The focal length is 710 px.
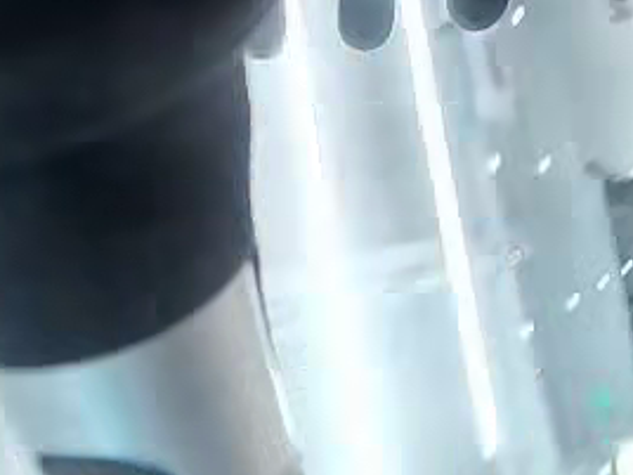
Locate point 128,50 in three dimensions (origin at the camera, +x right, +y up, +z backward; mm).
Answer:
(-21, 20, -77)

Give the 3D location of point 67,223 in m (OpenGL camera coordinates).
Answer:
(-0.031, 0.002, -0.086)

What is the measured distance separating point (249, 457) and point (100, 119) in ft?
0.153

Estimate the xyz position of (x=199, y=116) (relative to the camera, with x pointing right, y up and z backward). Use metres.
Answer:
(-0.014, 0.015, -0.085)

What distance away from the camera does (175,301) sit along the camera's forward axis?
9.2 cm

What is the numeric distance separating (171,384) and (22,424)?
0.068 ft

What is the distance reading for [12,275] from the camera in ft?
0.286

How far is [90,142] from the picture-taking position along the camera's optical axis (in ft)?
0.266

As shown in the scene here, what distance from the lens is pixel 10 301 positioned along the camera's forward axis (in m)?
0.088

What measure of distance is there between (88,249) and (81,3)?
0.031 meters

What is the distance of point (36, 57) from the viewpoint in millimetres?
71

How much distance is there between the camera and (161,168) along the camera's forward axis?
7.9 centimetres

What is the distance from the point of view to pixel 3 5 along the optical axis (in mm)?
62

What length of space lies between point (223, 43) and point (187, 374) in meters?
0.042

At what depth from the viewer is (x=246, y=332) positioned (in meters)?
0.097

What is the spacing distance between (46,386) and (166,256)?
0.026 meters

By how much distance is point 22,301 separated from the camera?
8.9 centimetres
